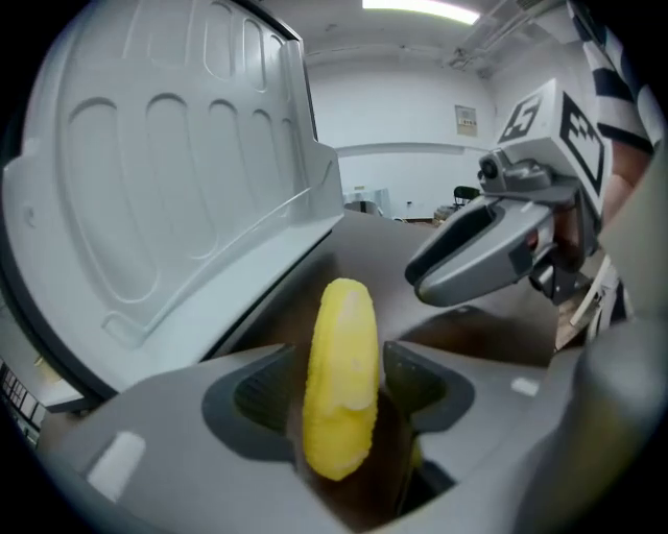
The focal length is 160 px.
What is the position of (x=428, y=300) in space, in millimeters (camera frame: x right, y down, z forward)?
(59, 22, 92)

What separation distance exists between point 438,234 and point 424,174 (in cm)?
316.6

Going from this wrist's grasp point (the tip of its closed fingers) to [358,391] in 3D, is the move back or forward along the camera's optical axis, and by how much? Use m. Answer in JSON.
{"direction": "back", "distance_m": 0.045}

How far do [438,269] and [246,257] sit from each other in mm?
188

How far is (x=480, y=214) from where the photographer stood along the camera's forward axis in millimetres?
103

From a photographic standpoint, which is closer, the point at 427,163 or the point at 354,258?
the point at 354,258

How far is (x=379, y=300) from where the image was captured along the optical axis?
205mm

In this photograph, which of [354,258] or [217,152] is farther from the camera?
[354,258]

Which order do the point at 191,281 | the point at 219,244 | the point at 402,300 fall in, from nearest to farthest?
the point at 191,281, the point at 219,244, the point at 402,300

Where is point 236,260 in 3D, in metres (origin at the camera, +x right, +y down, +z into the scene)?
(-0.112, -0.007, 0.157)

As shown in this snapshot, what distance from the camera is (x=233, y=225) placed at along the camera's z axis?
5.83 inches

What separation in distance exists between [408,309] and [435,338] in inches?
1.97

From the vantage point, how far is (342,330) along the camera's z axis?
86 mm

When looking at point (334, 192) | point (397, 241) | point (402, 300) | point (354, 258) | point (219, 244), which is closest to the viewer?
point (219, 244)

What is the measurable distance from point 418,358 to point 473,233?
4.83 inches

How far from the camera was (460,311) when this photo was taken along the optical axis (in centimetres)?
16.4

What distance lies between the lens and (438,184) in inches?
95.81

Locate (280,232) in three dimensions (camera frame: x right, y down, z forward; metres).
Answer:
(-0.084, -0.051, 0.222)

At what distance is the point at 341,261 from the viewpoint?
1.009 feet

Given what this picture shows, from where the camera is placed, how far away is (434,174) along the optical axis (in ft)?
7.771

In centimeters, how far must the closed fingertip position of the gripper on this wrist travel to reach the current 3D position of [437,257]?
10.4

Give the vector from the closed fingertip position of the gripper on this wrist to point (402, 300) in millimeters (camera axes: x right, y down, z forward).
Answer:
(79, -7, 89)

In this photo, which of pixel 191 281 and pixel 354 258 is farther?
pixel 354 258

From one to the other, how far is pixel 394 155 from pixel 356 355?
3139 mm

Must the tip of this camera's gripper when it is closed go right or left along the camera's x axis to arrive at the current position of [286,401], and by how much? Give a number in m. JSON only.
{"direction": "left", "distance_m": 0.037}

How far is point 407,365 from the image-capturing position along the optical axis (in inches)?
2.53

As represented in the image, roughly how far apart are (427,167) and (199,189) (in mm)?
3310
